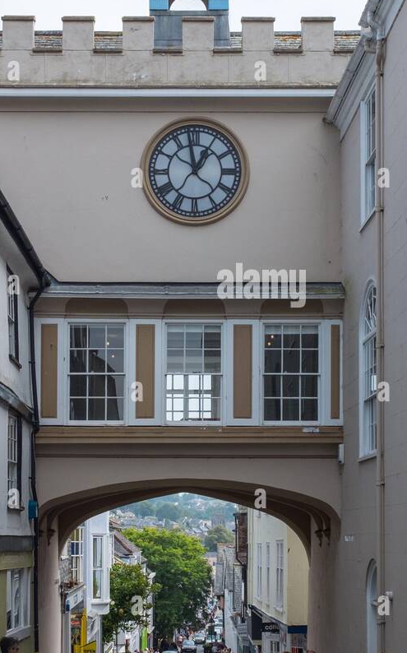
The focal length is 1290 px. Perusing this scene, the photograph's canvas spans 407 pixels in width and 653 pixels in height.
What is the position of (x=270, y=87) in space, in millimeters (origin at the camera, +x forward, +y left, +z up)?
(22978, -1185, 4250)

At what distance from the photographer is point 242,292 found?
2243 centimetres

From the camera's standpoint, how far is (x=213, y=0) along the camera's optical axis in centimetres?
2580

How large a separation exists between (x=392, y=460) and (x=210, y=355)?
5721 millimetres

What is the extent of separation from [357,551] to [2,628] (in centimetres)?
584

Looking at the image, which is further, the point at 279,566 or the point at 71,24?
the point at 279,566

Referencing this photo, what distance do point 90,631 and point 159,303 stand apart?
1215 inches

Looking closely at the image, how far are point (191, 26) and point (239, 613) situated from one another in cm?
5636

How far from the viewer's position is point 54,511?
23871 mm

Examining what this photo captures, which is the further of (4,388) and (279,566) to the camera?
(279,566)

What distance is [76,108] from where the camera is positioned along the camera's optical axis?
76.3 ft

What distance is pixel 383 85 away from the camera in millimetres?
18397

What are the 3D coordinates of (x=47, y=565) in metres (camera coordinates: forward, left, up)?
(24.19, 2.90, -4.44)

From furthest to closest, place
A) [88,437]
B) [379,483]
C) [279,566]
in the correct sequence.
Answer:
[279,566] > [88,437] > [379,483]

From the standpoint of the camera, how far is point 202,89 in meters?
22.9

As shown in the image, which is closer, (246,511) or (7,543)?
(7,543)

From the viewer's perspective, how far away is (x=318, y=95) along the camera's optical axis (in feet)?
75.5

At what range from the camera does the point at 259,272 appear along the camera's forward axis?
22.8m

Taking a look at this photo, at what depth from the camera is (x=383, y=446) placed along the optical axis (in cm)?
1814

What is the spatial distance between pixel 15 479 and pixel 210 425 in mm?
3593

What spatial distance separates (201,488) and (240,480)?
2522 millimetres

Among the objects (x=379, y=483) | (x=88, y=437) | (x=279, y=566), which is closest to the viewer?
(x=379, y=483)

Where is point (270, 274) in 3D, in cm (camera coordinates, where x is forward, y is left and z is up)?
(2278, -117, 92)
